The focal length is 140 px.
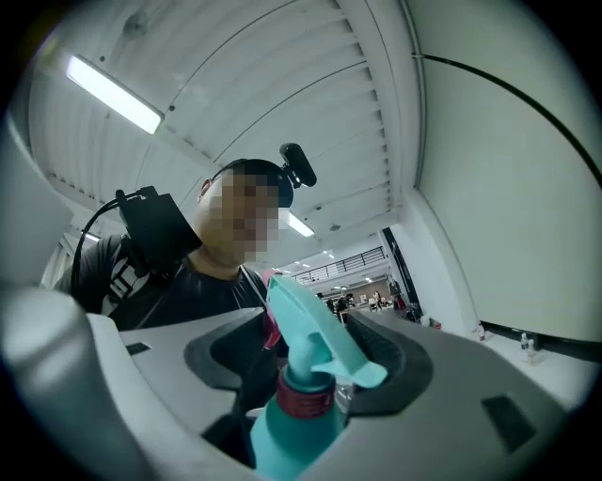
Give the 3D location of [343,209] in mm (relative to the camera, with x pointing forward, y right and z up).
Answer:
(2691, 768, 643)

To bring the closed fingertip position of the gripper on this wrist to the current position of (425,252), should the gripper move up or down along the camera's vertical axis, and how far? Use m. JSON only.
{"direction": "down", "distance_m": 0.125}

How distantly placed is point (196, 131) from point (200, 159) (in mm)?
297

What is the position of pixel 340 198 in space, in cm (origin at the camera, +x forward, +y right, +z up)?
(241.7, 64.5, 76.5)

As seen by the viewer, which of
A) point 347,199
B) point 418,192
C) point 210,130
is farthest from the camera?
point 347,199

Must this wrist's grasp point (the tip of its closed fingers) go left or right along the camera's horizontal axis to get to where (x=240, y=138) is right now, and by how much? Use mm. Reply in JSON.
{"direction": "left", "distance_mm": 679}

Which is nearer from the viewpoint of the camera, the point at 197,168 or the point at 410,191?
the point at 197,168

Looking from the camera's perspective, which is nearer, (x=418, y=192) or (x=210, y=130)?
(x=210, y=130)

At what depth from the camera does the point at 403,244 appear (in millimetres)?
3252

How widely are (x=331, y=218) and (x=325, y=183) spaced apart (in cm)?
97.3

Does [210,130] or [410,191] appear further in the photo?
[410,191]

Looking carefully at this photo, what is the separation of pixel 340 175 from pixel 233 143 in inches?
58.26

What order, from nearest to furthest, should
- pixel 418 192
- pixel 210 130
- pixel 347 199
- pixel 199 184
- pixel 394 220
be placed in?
pixel 210 130, pixel 199 184, pixel 418 192, pixel 347 199, pixel 394 220

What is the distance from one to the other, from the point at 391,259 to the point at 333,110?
656.9 centimetres

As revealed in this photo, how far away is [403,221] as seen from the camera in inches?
102.47

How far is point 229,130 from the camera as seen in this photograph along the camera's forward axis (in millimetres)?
1133

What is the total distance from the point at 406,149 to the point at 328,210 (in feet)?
5.393

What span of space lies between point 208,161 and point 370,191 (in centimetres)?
248.9

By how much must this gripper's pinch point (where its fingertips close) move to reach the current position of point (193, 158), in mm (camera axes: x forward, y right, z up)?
(1023, -1151, 924)

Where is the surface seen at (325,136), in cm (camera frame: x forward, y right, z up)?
(140.6, 24.5, 120.9)

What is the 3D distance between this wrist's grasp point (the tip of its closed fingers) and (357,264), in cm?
593.9

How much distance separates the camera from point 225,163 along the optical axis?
1456 millimetres

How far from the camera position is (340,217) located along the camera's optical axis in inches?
115.43

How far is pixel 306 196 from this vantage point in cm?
225.2

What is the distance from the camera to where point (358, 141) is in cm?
148.9

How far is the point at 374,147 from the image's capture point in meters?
1.580

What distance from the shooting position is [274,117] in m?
1.140
